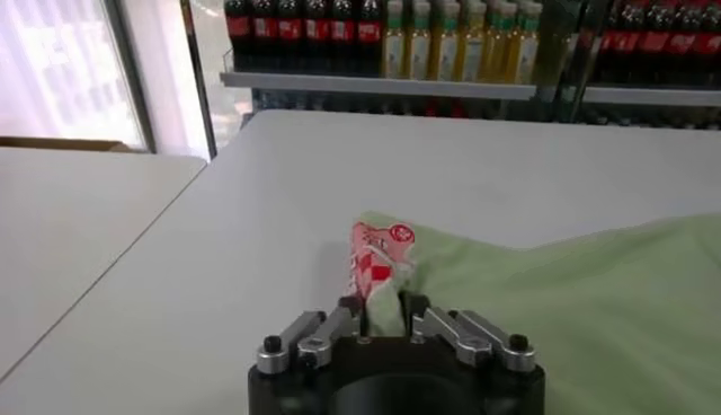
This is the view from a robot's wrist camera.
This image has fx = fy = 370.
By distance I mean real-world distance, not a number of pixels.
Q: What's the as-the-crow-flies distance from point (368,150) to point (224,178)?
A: Roughly 6.8 inches
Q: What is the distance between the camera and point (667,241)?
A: Roughly 11.7 inches
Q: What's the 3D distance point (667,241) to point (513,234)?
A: Roughly 4.7 inches
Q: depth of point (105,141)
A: Roughly 72.6 inches
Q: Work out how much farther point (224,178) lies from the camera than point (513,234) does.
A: Roughly 2.4 inches
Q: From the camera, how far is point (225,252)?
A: Roughly 11.3 inches
